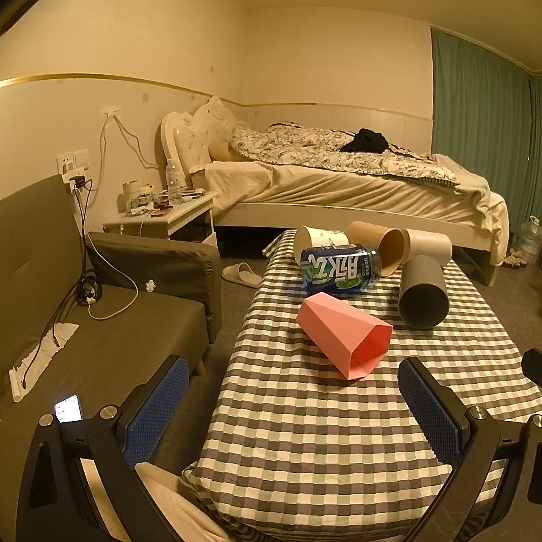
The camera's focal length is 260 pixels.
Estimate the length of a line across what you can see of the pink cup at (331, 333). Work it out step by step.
Physical span ≈ 10.7 cm
Edges: (297, 317), (382, 358)
Apparent span = √((382 − 297)² + (358 − 317)²) = 94 px
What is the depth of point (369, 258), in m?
0.356
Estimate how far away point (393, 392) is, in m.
0.232
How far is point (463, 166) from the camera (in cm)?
227.4
